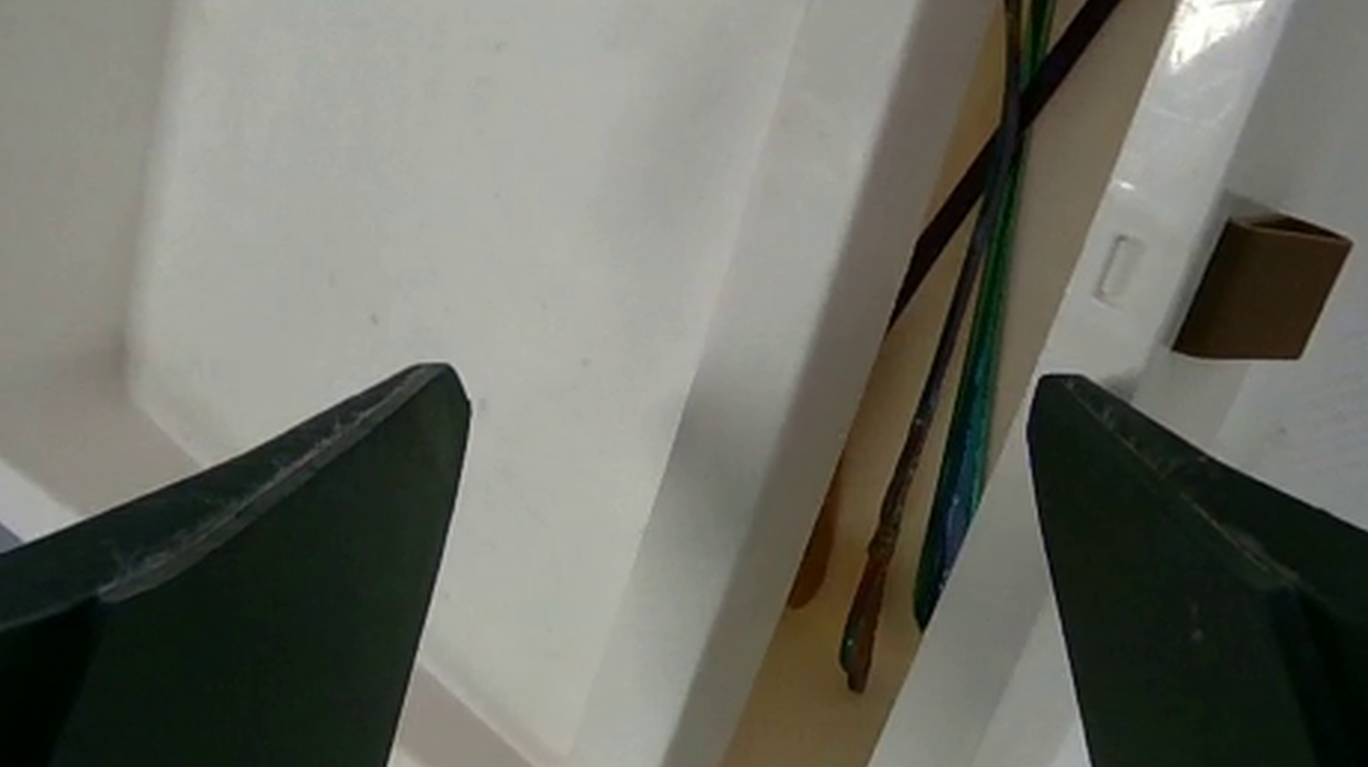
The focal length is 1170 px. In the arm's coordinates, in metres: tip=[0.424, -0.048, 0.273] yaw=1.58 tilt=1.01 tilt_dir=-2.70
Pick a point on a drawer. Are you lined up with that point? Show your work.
Drawer: pixel (1158, 170)
Spot straight below the gripper: (779, 389)
Offset right in the image ≈ 0.047 m
Offset up in the image ≈ 0.029 m
Image right, in the arm's axes = (cos(yaw), sin(yaw)) = (cos(1.58), sin(1.58)) = (-0.009, 1.000)
Image up, in the arm's axes = (-sin(yaw), cos(yaw)) = (-1.000, -0.009)
Move = offset right × image right + offset up × image up = 0.047 × (-0.009, 1.000) + 0.029 × (-1.000, -0.009) = (-0.029, 0.047) m
Goal = tip + move = (0.424, -0.048) + (-0.029, 0.047) = (0.395, -0.001) m
Length of the move = √((-0.029)² + 0.047²) = 0.055 m
Lined up (within 0.02 m)? 0.055 ≥ 0.02, so no
